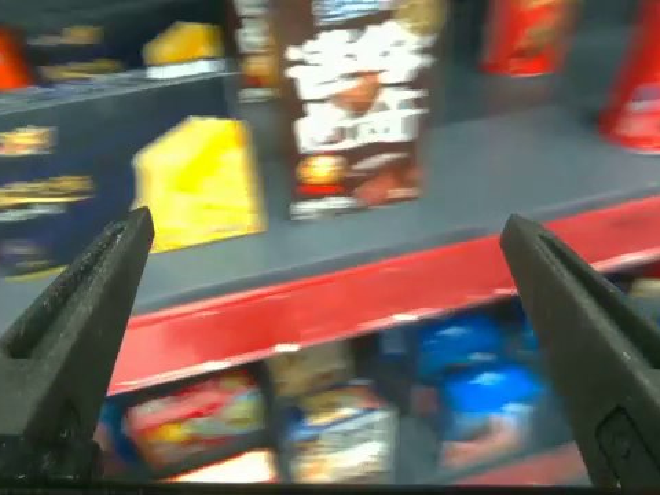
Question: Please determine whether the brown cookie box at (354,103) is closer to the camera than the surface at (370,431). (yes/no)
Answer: Yes.

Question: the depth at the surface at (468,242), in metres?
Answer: Approx. 0.291 m.

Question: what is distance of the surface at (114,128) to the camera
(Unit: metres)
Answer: Approx. 0.227 m.

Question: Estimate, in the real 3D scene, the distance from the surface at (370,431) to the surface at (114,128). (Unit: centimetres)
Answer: Approx. 40.9 cm.

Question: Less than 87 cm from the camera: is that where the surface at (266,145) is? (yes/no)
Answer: Yes.

